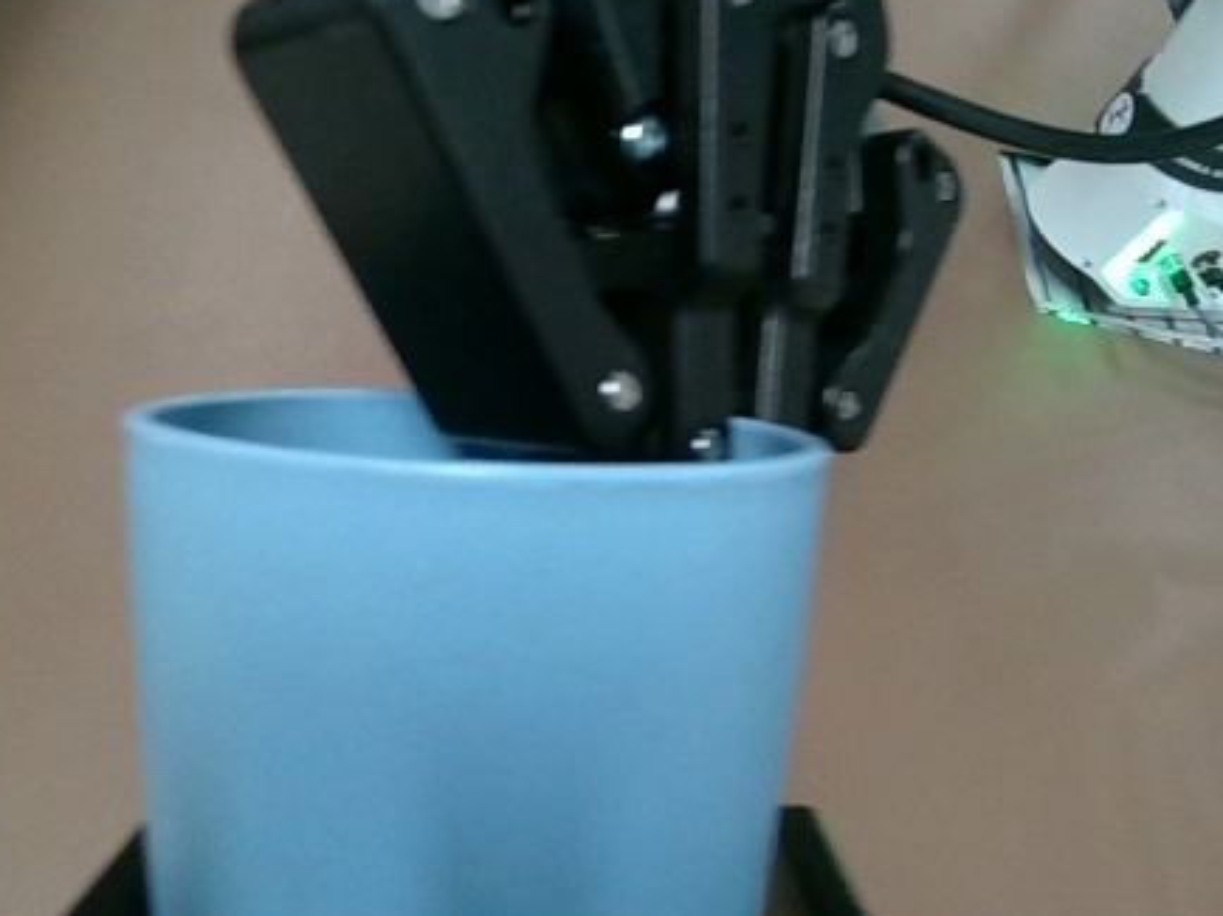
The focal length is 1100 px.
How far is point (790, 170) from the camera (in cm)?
15.3
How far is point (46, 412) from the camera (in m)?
0.648
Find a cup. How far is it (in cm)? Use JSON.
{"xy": [469, 703], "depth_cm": 9.7}
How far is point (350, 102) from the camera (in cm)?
12.8
